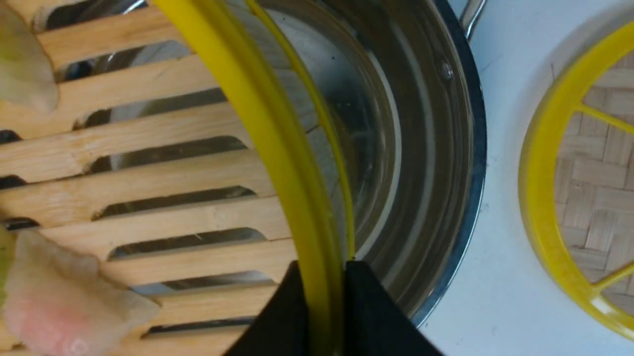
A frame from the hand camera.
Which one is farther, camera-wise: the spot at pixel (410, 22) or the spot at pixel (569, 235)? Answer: As for the spot at pixel (410, 22) and the spot at pixel (569, 235), the farther away is the spot at pixel (569, 235).
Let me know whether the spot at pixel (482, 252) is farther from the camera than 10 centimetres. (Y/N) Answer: Y.
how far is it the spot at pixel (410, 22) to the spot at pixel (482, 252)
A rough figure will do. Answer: Going straight from the spot at pixel (410, 22) to the spot at pixel (482, 252) covers 16 centimetres.
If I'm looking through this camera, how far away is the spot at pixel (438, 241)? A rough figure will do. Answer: By my estimate, the spot at pixel (438, 241) is 25 centimetres from the camera.
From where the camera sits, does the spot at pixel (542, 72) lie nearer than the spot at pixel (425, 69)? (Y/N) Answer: N.
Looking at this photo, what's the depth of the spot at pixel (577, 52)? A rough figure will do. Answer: The camera sees the spot at pixel (577, 52) at a depth of 29 centimetres.
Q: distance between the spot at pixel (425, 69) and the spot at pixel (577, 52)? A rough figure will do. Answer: The vector from the spot at pixel (425, 69) to the spot at pixel (577, 52) has a length of 11 centimetres.
